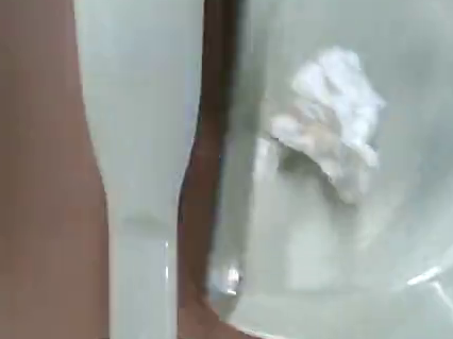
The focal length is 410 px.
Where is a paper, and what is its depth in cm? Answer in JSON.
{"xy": [332, 119], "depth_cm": 17.4}
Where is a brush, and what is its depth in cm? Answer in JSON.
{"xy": [140, 106], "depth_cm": 11.2}
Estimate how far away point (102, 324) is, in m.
0.25
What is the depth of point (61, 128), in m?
0.22
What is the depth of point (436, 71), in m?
0.17
